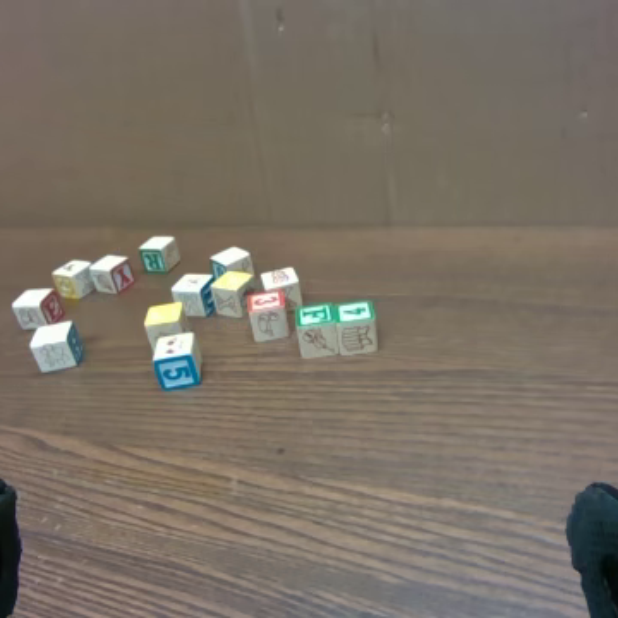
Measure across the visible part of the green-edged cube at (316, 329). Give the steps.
Actual span ≈ 4.0 cm
Opposite edges: (316, 304), (316, 356)
Apparent span = 356 - 304 = 52 px
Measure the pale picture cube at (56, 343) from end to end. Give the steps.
Actual span ≈ 3.8 cm
Opposite edges: (52, 324), (61, 368)
Apparent span = sqrt((61 - 52)^2 + (368 - 324)^2) = 45 px
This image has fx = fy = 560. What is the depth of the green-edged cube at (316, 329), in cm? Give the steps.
Depth = focal length * actual span / apparent span = 560 * 4.0 / 52 = 43.1 cm
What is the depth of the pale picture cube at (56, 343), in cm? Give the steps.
Depth = focal length * actual span / apparent span = 560 * 3.8 / 45 = 47.3 cm
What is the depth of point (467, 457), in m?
0.33
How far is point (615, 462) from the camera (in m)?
0.31
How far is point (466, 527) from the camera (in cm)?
28.9
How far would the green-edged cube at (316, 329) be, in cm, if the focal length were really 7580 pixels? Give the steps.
Depth = focal length * actual span / apparent span = 7580 * 4.0 / 52 = 583.1 cm
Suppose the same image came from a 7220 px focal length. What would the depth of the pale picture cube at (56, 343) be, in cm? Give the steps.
Depth = focal length * actual span / apparent span = 7220 * 3.8 / 45 = 609.7 cm
